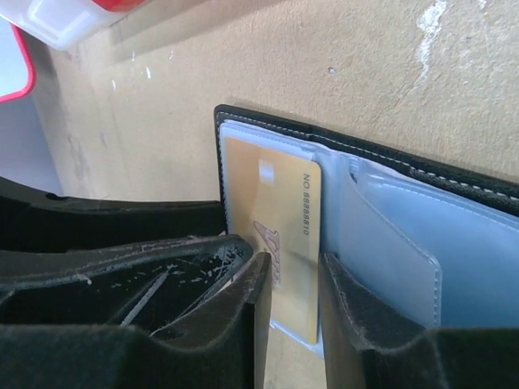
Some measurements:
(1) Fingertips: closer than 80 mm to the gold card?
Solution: Yep.
